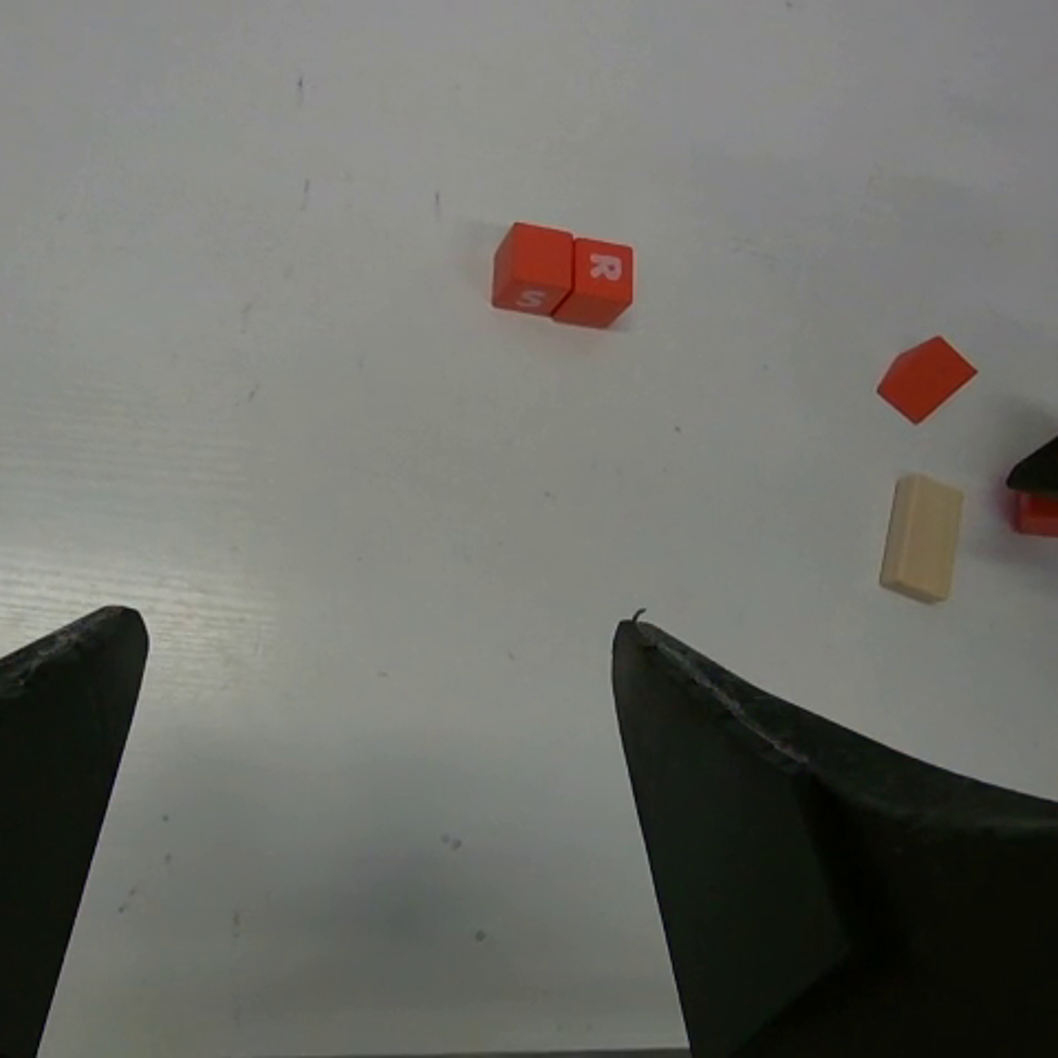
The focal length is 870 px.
Question: Would pulling the plain tan block at x=920, y=560 to the right bring it closer to the centre of the photo?
Answer: no

Question: In a list sorted by decreasing x-coordinate, would an object exactly at the image centre come after or before the plain tan block at x=920, y=560?
Answer: after

